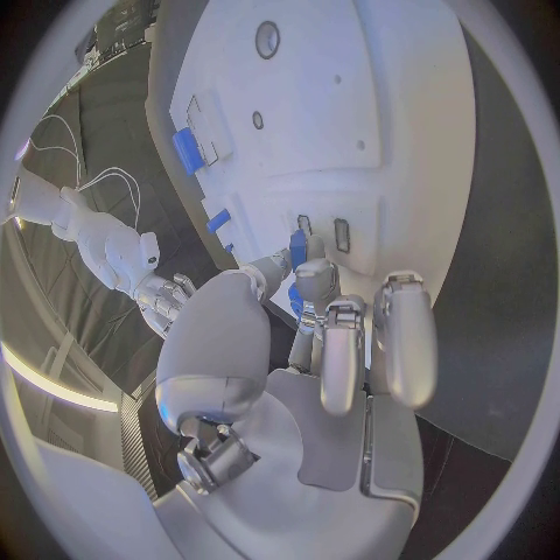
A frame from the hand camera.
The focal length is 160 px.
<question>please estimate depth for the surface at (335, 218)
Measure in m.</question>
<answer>0.111</answer>
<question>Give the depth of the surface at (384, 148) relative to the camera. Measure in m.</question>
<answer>0.064</answer>
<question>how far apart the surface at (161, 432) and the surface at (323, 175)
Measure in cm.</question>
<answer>131.2</answer>
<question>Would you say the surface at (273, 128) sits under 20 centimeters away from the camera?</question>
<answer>Yep.</answer>
